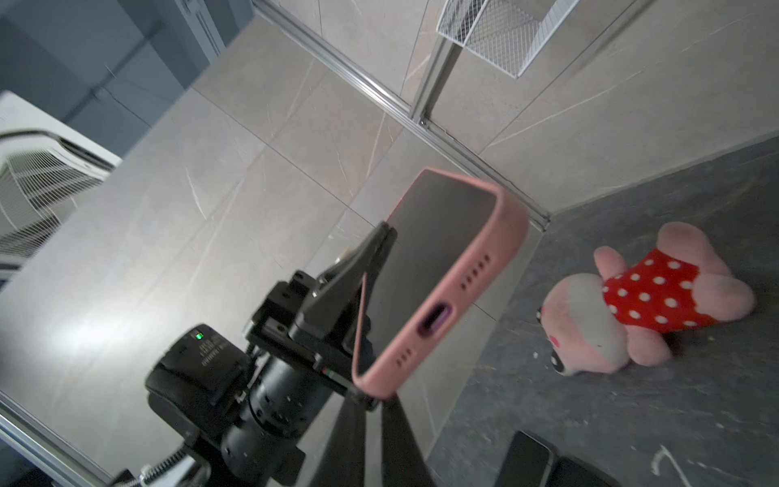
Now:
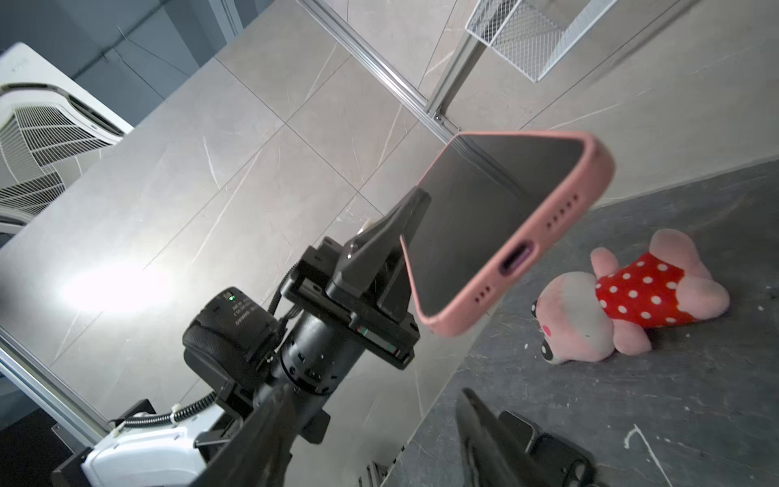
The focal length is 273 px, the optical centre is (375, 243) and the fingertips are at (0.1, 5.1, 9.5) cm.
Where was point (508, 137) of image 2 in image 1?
[452, 180]
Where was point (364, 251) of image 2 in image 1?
[328, 290]
